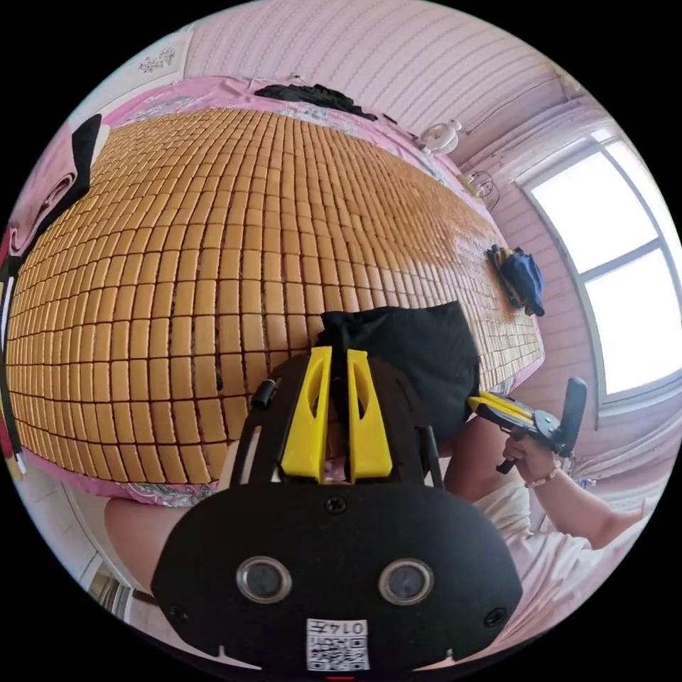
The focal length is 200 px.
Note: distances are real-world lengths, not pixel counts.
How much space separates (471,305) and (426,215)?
0.29 metres

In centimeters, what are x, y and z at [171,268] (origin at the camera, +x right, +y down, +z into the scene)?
(-19.7, -9.1, 16.7)

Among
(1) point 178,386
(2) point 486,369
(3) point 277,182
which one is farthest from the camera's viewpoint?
(2) point 486,369

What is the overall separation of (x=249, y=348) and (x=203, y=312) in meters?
0.06

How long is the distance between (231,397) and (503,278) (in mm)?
934

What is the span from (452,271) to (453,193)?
2.299 ft

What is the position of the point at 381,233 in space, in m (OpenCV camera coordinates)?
(0.076, -0.223, 0.349)

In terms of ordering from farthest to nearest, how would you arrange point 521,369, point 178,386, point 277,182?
point 521,369 > point 277,182 > point 178,386

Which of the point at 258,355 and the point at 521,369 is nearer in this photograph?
the point at 258,355

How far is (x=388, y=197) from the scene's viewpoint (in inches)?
16.09

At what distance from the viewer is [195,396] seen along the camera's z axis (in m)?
0.16

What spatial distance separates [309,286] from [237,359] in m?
0.12

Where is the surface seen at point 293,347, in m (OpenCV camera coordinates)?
(-0.055, 0.000, 0.218)

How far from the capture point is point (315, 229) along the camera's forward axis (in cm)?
27.4

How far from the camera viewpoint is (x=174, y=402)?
147 mm

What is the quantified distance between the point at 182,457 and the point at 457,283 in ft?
1.94

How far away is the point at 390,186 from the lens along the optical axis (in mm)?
431

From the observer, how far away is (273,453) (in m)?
0.06

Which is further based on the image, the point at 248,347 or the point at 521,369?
the point at 521,369

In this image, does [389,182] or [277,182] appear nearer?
[277,182]

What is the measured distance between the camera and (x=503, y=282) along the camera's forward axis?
25.19 inches

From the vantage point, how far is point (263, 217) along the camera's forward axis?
23.6cm

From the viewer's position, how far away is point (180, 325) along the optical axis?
0.541 feet
